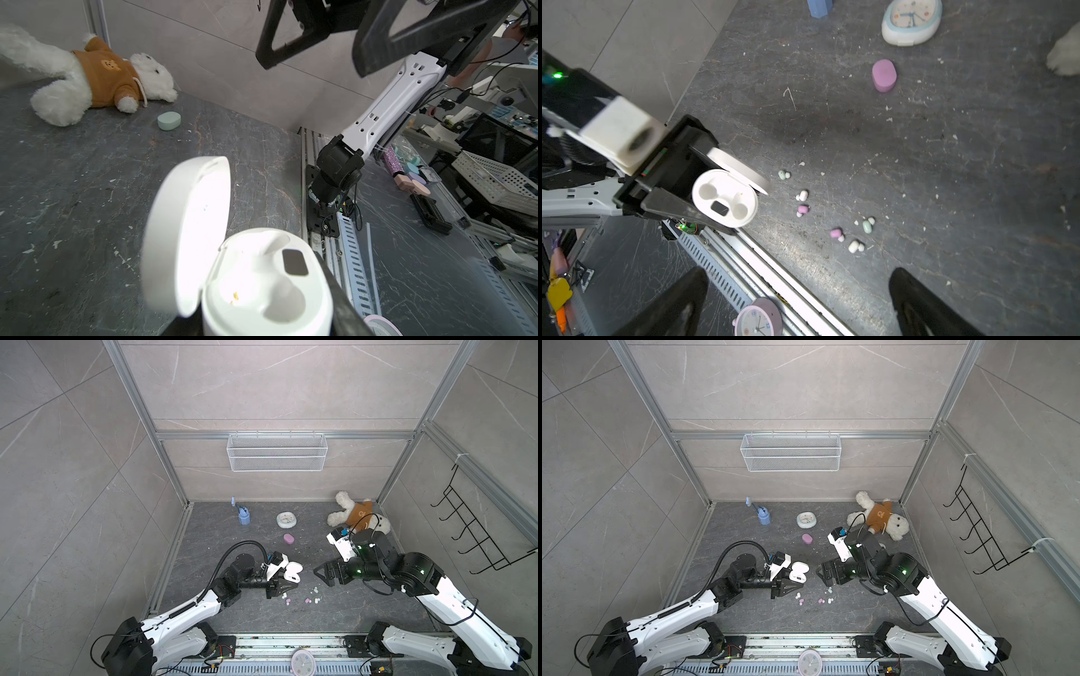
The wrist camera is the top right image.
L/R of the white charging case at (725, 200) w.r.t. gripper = left
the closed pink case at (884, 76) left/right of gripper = right
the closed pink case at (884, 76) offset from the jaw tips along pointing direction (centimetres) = 35.0
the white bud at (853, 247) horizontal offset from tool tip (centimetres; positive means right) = +10.0
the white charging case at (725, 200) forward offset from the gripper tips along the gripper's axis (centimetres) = 8.0
